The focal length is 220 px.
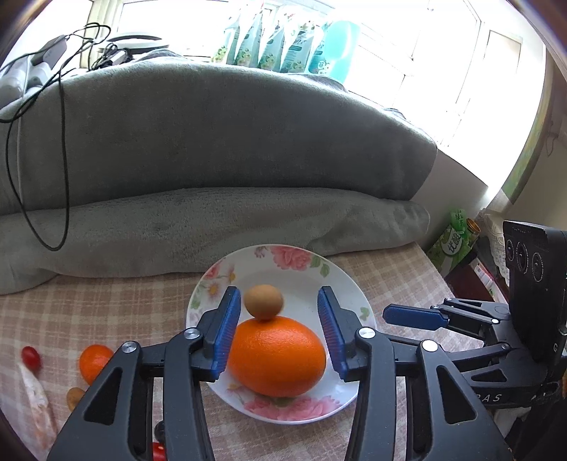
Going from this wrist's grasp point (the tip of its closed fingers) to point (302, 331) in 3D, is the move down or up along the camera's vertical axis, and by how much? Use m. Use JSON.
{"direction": "down", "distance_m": 0.032}

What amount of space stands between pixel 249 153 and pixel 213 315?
16.8 cm

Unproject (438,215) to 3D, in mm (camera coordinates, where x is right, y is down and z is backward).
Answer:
(467, -59, -514)

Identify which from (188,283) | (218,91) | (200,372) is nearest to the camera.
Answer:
(200,372)

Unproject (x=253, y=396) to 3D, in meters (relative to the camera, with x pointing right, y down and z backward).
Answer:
(-0.020, 0.121, -0.132)

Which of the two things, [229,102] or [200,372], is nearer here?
[200,372]

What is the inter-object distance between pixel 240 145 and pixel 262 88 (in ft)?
0.200

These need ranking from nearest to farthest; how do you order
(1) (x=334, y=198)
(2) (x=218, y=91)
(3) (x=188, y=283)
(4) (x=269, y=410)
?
(4) (x=269, y=410) < (2) (x=218, y=91) < (3) (x=188, y=283) < (1) (x=334, y=198)

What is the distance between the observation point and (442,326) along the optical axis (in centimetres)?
13.4

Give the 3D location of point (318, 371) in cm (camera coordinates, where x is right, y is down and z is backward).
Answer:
(2.8, 9.6, -13.1)

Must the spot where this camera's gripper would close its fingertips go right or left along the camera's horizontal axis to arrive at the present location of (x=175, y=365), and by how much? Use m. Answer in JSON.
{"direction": "left", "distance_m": 0.035}

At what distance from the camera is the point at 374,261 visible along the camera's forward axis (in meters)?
0.315

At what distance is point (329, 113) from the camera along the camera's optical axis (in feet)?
0.671

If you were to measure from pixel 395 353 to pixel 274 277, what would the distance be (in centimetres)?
17.2

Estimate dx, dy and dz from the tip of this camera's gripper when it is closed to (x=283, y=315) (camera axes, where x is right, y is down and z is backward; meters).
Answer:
(0.004, 0.045, -0.080)

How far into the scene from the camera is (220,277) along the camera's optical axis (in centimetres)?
19.8

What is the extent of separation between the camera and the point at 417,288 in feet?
0.978

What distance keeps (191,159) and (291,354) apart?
188 mm

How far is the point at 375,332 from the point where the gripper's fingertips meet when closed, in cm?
6.7

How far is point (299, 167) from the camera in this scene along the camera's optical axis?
0.800 ft

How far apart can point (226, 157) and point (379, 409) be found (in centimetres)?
22.0

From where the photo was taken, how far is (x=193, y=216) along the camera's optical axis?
0.657 ft

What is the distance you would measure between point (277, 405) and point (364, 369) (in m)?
0.111

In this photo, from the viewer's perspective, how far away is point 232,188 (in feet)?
0.739

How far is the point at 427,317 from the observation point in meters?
0.142

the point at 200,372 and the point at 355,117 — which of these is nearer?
the point at 200,372

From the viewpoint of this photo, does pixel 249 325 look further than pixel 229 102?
No
